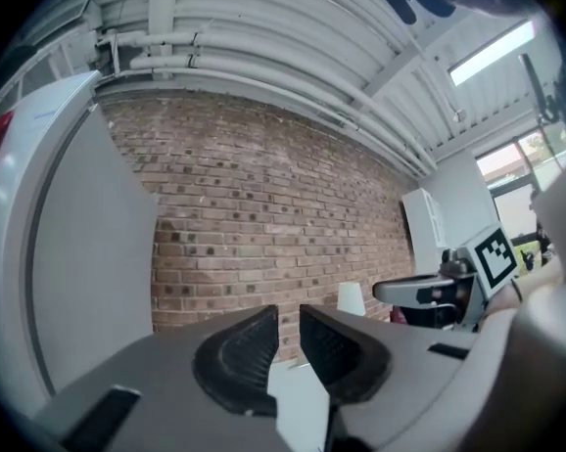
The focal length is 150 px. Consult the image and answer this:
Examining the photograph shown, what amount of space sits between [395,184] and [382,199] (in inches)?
22.01

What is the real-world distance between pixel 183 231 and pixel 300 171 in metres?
0.787

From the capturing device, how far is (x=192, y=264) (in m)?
0.588

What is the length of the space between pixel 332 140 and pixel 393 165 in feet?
4.072

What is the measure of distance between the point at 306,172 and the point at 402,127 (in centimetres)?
133.0

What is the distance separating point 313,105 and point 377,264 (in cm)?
143.3

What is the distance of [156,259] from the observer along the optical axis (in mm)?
528

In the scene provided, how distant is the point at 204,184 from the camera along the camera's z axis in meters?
0.701

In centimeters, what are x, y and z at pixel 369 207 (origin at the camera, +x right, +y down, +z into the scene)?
(76.9, -16.5, 118.6)

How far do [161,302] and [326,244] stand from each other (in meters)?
0.926

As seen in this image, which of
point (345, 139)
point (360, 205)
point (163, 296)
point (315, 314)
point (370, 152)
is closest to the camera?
point (315, 314)

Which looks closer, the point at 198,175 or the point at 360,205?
the point at 198,175

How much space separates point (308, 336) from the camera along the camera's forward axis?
8.6cm

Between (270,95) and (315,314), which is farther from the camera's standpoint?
(270,95)

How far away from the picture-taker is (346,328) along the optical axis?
0.061 meters

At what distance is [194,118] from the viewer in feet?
2.528

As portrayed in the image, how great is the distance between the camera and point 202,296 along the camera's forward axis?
22.23 inches

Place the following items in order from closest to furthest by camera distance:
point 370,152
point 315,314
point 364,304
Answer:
1. point 315,314
2. point 364,304
3. point 370,152

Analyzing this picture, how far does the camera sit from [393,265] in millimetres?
1130

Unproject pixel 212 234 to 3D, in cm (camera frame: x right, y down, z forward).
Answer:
(-33.2, 3.8, 65.9)

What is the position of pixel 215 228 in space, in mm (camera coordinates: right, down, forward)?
(-322, 11, 671)

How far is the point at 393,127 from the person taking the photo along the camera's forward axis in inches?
47.29

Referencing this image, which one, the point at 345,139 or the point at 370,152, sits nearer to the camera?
the point at 345,139
